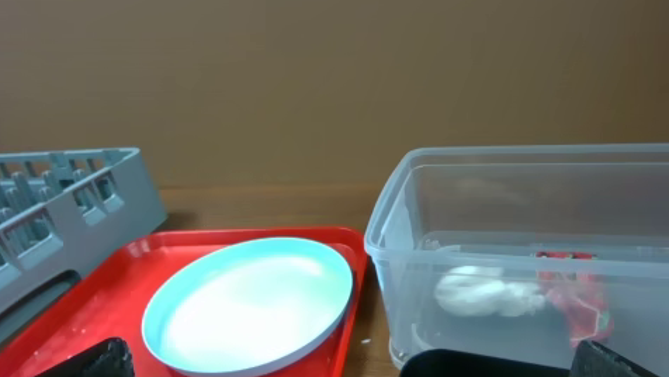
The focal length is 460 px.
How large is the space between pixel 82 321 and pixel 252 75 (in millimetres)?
350

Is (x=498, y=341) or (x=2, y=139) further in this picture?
(x=2, y=139)

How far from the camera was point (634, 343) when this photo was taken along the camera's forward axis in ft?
0.838

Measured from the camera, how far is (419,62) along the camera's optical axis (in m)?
0.546

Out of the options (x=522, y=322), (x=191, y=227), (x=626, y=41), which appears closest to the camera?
(x=522, y=322)

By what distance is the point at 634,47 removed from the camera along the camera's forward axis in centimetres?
48.0

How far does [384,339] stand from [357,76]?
1.110 ft

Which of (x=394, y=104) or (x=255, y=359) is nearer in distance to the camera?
(x=255, y=359)

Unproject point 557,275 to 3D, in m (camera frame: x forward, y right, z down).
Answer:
(0.249, 0.125, 0.048)

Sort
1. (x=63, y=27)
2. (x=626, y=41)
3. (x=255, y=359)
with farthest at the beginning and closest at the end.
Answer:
(x=63, y=27) > (x=626, y=41) > (x=255, y=359)

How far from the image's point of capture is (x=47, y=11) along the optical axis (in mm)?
647

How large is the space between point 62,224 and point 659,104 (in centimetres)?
66.0

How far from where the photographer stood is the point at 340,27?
0.552 metres

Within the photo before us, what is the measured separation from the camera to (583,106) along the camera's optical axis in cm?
51.9

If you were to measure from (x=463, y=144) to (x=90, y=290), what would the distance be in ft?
1.494

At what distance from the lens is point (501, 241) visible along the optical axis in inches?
17.10

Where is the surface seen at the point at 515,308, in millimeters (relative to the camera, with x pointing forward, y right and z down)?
(271, 110, 73)

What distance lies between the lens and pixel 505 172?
40.1 centimetres

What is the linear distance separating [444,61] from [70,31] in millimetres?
517

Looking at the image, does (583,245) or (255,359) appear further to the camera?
(583,245)

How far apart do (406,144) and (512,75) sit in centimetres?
15.2

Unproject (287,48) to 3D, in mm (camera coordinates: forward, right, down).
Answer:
(580, -59, -177)

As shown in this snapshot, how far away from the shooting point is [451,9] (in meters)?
0.512
